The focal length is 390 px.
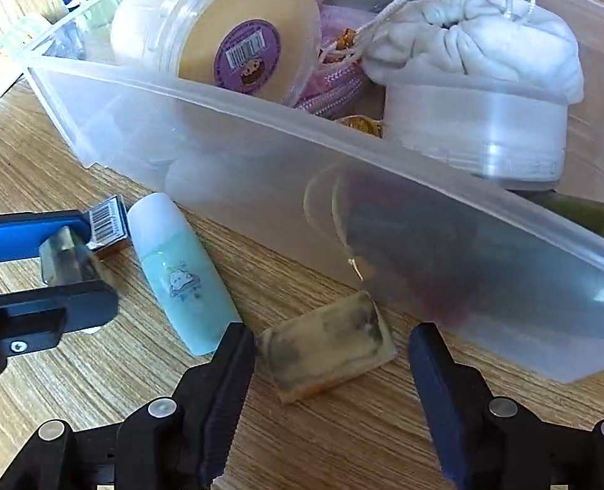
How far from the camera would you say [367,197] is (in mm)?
83

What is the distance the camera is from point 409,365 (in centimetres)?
12.0

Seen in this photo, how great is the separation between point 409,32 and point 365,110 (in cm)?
5.6

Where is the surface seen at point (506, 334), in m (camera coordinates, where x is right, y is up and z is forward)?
(0.059, -0.026, 0.100)

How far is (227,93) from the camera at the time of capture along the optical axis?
3.32 inches

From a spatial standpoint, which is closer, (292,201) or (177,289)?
(292,201)

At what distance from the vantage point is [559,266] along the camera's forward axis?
0.063 meters

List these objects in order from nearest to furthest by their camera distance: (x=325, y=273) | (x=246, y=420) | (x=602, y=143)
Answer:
(x=246, y=420) < (x=325, y=273) < (x=602, y=143)

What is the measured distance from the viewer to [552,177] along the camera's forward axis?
98 millimetres

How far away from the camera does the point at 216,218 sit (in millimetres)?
152

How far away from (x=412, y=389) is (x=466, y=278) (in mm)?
48

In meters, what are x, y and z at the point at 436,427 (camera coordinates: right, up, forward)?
(0.032, -0.045, 0.083)

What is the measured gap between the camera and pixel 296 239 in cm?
12.5

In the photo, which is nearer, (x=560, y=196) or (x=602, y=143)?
(x=560, y=196)

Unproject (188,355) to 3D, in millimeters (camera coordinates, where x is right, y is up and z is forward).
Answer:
(-41, -39, 130)

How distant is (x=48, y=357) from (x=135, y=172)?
0.297 ft

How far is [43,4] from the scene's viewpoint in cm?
29.3

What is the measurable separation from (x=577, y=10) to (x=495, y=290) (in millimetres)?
154

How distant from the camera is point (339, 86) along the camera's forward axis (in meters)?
0.171

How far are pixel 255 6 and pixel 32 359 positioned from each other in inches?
6.40

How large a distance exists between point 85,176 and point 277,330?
0.466ft

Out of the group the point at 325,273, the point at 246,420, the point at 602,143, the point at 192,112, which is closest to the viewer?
the point at 192,112

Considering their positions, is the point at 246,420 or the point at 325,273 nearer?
the point at 246,420
